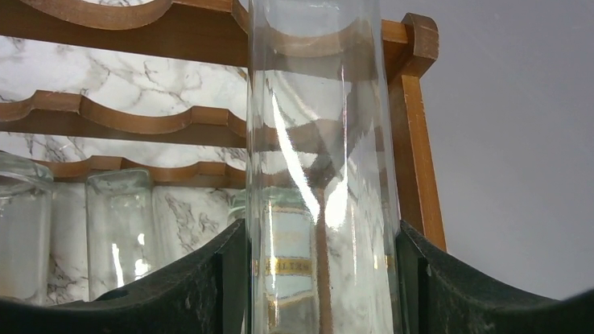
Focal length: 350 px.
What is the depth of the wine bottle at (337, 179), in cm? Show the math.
Actual size: about 5.8 cm
Opposite edges: (247, 181), (395, 178)
Size in pixels = sqrt((395 - 247)^2 + (181 - 178)^2) = 148 px
Distance = focal length * actual size / size in pixels = 350 * 5.8 / 148 = 13.7 cm
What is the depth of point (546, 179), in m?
0.290
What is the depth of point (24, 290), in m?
0.290
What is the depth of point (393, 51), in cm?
19.0
